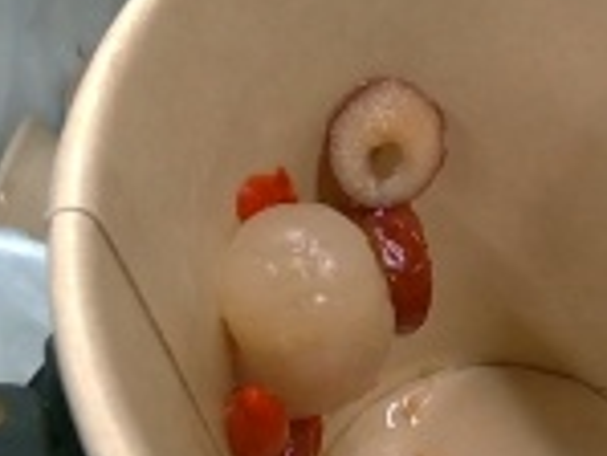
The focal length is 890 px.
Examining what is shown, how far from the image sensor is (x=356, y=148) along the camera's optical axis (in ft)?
0.38

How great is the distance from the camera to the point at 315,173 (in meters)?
0.12

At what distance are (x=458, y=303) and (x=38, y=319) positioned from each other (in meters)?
0.10

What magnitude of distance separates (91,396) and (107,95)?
0.03m

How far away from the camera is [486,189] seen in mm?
142

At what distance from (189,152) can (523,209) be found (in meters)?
0.07

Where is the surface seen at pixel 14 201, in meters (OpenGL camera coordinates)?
(-0.086, 0.008, -0.282)

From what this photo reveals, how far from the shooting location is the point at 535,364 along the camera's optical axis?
0.545 feet

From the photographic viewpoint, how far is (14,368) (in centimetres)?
21.1

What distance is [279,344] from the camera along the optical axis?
9.8 cm

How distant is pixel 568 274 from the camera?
15.0 cm

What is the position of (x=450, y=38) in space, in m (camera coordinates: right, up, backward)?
(0.020, 0.026, -0.117)

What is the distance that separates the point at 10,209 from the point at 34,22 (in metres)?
0.09

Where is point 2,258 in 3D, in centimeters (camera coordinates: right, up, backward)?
(-6.3, -0.6, -20.0)

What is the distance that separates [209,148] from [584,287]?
82 millimetres

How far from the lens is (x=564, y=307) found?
156 mm

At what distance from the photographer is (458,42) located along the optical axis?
4.63 inches
